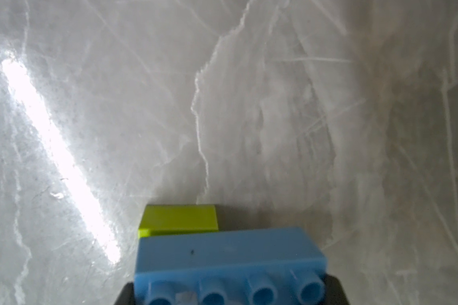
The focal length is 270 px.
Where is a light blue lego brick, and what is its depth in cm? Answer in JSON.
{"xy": [231, 256], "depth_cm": 8.8}
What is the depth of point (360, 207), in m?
0.126
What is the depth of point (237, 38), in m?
0.106
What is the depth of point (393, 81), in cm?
11.2
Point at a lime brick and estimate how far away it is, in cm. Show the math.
Position in the image: (178, 220)
Edges: (141, 221), (216, 215)
Apparent size = √((216 − 141)² + (221 − 215)²) = 75 px
Physical size ≈ 3.2 cm
Distance from the camera = focal length × physical size ÷ apparent size = 270 × 3.2 ÷ 75 = 11.5 cm
